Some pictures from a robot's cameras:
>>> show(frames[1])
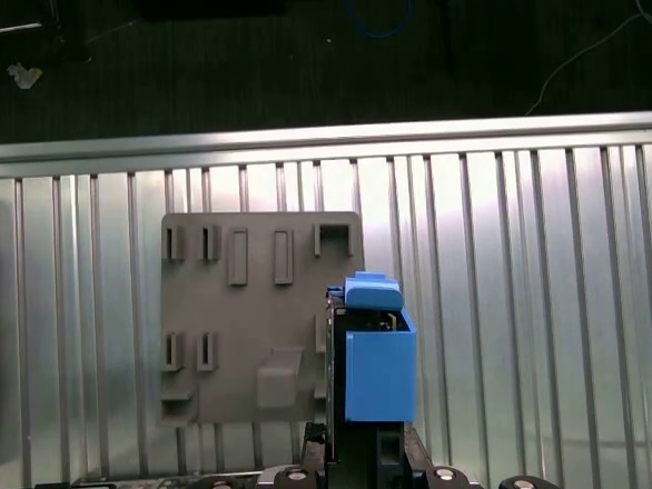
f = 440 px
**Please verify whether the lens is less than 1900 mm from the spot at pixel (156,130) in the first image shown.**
Yep.

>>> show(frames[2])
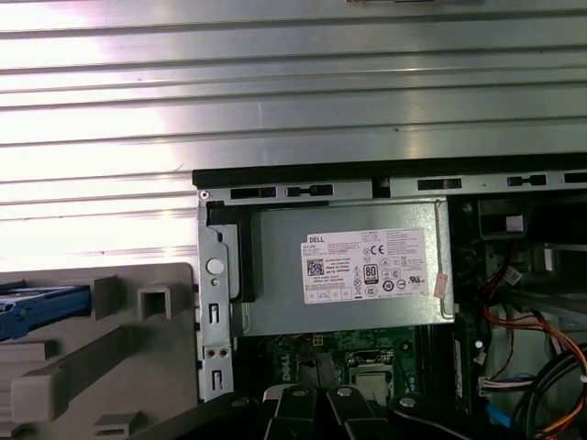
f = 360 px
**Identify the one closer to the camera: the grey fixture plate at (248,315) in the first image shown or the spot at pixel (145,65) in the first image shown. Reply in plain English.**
the grey fixture plate at (248,315) in the first image shown

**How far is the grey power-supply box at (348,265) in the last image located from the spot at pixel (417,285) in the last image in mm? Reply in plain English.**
About 45 mm apart.

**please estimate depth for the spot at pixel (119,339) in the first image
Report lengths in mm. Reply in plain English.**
I'd estimate 460 mm.

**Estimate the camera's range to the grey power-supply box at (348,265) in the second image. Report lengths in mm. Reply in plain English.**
The camera is 223 mm from the grey power-supply box at (348,265) in the second image.

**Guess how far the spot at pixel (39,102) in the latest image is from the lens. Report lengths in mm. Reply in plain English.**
I'd say 381 mm.

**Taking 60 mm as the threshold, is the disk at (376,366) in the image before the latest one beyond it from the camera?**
Yep.

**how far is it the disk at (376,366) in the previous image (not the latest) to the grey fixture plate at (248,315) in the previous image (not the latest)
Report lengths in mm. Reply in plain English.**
That's roughly 352 mm.

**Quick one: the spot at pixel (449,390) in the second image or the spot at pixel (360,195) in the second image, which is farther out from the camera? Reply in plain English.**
the spot at pixel (449,390) in the second image

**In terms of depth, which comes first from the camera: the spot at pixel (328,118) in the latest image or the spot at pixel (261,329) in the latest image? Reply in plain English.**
The spot at pixel (261,329) in the latest image sits closer.

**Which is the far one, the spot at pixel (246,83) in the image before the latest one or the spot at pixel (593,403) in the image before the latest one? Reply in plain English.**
The spot at pixel (246,83) in the image before the latest one, by depth.

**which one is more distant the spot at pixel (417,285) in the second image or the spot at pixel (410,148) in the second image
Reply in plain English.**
Farther: the spot at pixel (410,148) in the second image

